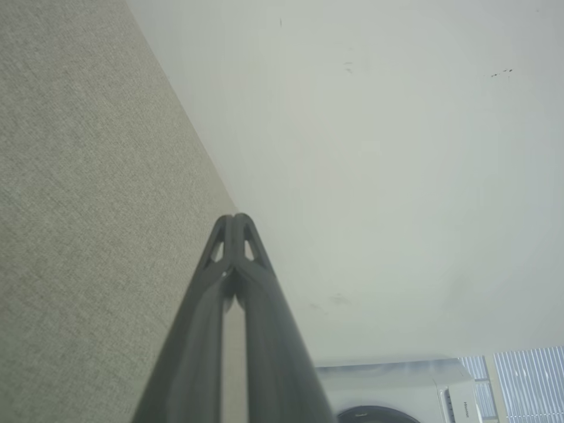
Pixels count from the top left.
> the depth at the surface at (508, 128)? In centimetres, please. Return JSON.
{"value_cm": 62.4}
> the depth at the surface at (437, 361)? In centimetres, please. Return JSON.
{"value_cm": 123.0}
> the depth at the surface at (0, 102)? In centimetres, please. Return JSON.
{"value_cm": 13.4}
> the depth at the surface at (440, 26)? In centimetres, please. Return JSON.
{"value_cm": 49.5}
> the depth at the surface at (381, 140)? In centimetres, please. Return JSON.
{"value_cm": 62.5}
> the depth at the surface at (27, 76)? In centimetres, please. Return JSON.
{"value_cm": 15.3}
